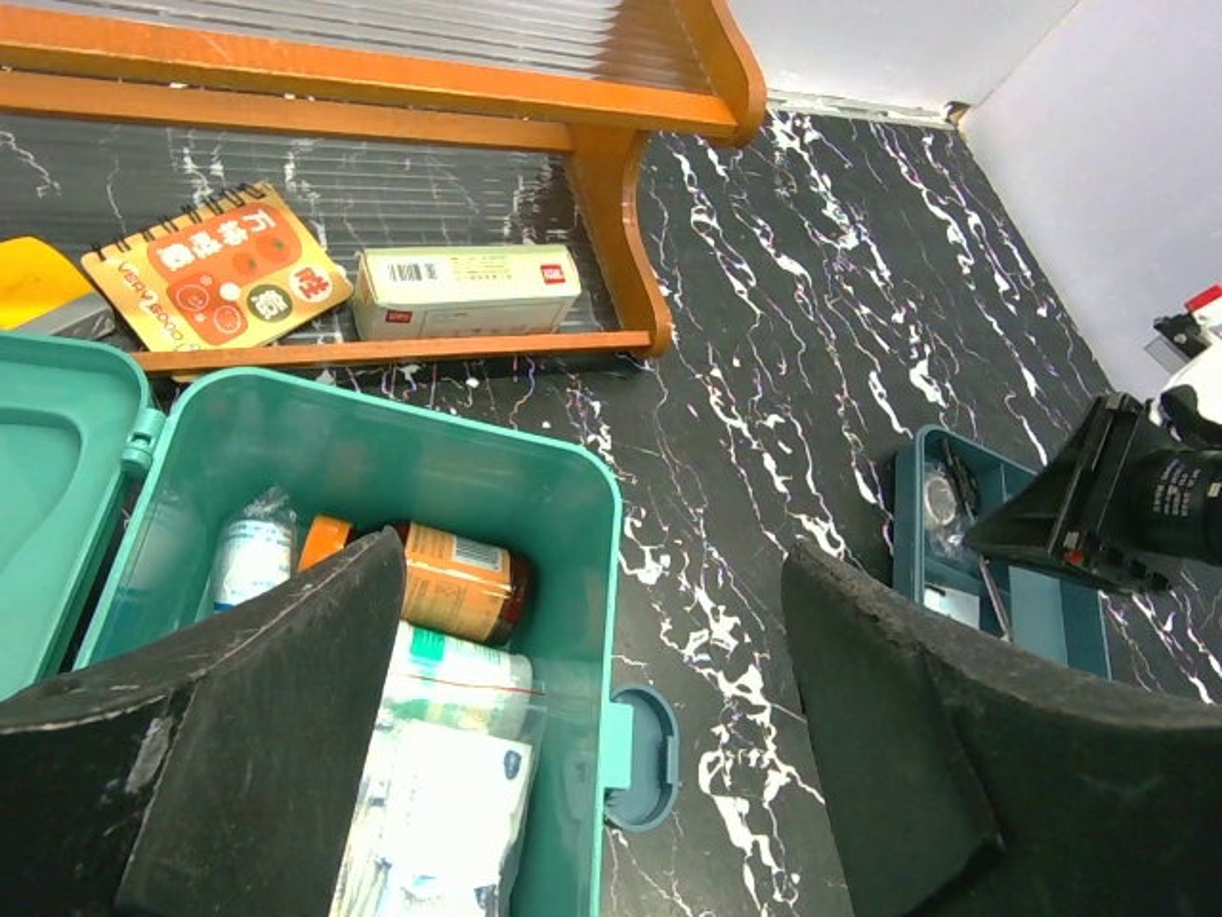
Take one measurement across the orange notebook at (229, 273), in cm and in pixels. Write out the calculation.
Physical span ≈ 10.4 cm
Edge pixels: (126, 320), (312, 236)
Span in pixels = √((312 − 126)² + (320 − 236)²) = 204 px
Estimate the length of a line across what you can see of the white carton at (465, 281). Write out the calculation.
Physical span ≈ 4.6 cm
Edge pixels: (465, 248), (466, 336)
Span in pixels = √((466 − 465)² + (336 − 248)²) = 88 px
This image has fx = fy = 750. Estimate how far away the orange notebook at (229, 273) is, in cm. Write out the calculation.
Distance from the camera = focal length × physical span ÷ span in pixels = 750 × 10.4 ÷ 204 = 38.2 cm
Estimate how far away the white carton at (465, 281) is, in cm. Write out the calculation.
Distance from the camera = focal length × physical span ÷ span in pixels = 750 × 4.6 ÷ 88 = 39.2 cm
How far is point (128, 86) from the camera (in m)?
0.418
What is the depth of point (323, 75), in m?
0.278
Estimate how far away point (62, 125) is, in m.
0.404
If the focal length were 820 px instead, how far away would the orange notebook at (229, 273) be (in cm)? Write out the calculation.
Distance from the camera = focal length × physical span ÷ span in pixels = 820 × 10.4 ÷ 204 = 41.8 cm
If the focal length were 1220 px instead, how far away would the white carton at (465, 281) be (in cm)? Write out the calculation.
Distance from the camera = focal length × physical span ÷ span in pixels = 1220 × 4.6 ÷ 88 = 63.8 cm
